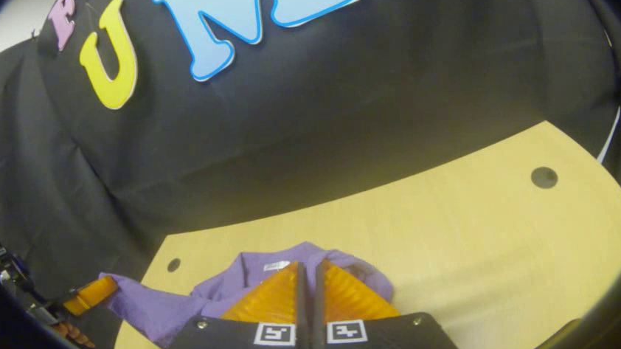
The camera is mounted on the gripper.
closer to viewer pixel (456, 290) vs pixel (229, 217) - pixel (456, 290)
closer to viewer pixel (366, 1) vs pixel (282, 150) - pixel (366, 1)
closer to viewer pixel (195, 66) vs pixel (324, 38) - pixel (324, 38)
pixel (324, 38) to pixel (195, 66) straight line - 24.1 centimeters
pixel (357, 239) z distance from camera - 37.3 centimeters
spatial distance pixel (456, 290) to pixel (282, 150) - 38.4 centimeters
